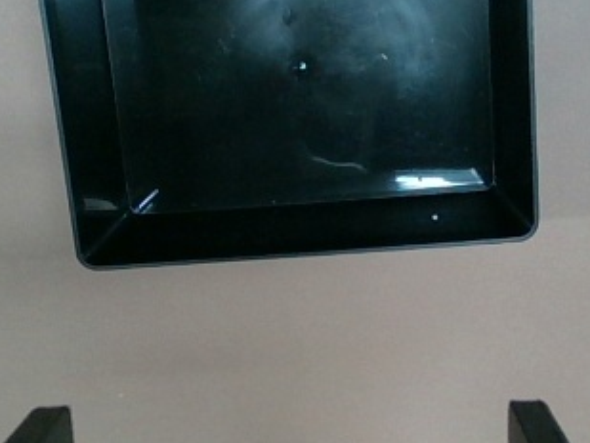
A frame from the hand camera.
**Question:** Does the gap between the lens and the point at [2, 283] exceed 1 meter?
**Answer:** No

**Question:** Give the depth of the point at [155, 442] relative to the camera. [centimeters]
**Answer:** 68.9

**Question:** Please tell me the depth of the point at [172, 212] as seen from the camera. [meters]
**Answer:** 0.624

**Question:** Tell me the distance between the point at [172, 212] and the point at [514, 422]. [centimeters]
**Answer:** 50.4

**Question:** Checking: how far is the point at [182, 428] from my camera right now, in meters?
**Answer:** 0.683

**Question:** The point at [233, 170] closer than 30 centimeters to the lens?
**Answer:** No

